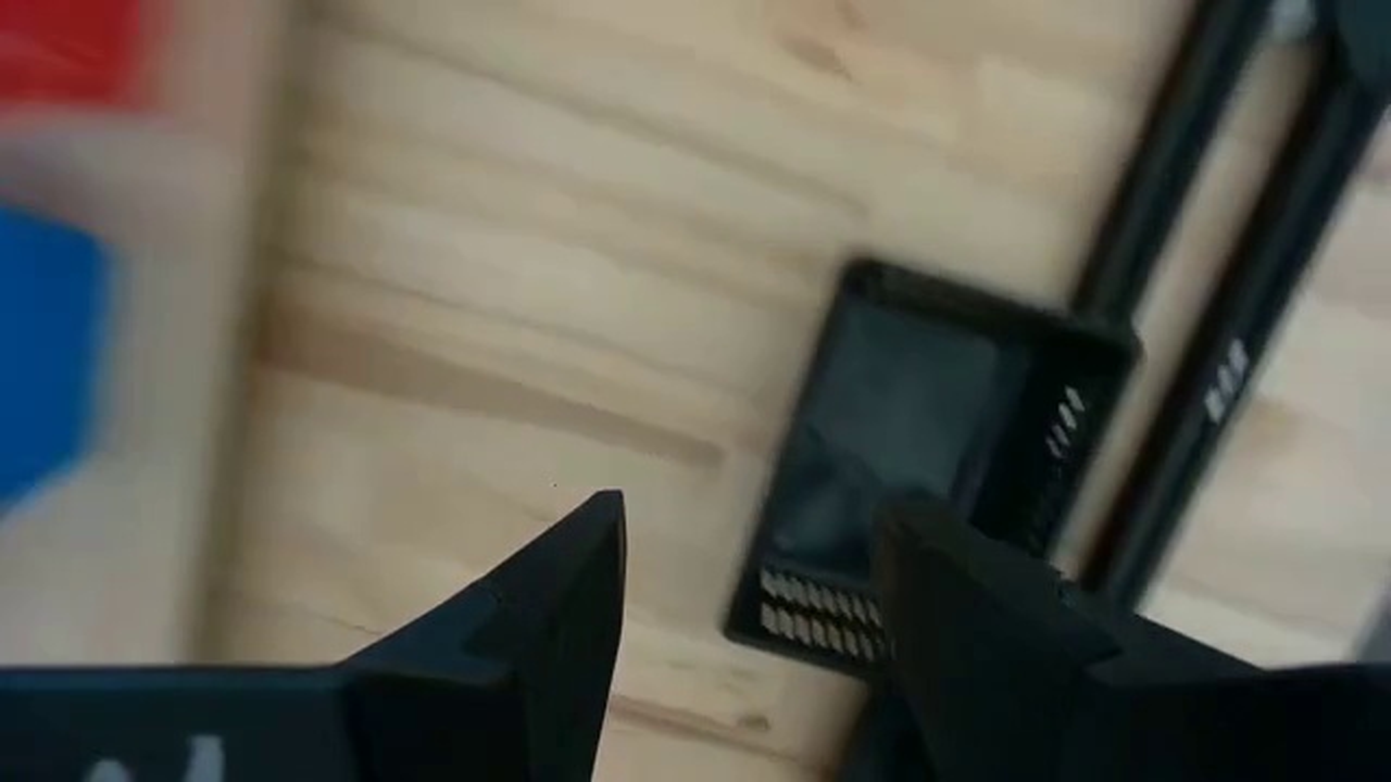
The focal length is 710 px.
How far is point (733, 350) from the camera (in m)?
0.306
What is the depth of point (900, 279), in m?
0.254
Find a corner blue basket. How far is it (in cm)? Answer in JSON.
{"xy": [55, 270], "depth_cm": 23.2}
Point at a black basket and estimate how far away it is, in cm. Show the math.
Position in the image: (1007, 372)
Endpoints: (788, 436), (1060, 528)
Size in the image = √((1060 - 788)² + (528 - 436)²) = 287 px
Real size ≈ 11.5 cm
Distance = focal length × real size / size in the image = 710 × 11.5 / 287 = 28.4 cm
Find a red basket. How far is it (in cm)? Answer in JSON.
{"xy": [70, 40], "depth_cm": 21.4}
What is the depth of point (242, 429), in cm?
31.9
